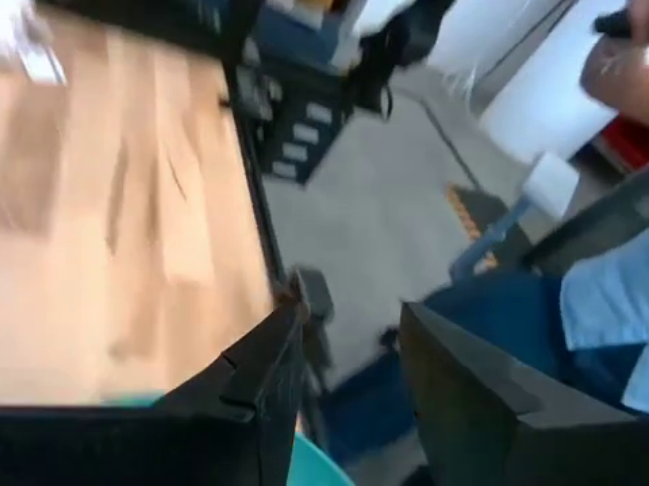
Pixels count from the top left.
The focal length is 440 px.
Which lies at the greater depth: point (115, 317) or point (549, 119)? point (549, 119)
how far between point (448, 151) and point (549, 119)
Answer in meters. approx. 0.7 m
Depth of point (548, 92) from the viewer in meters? approx. 2.8 m
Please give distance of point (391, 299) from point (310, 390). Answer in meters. approx. 1.2 m
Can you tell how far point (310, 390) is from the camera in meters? approx. 0.4 m
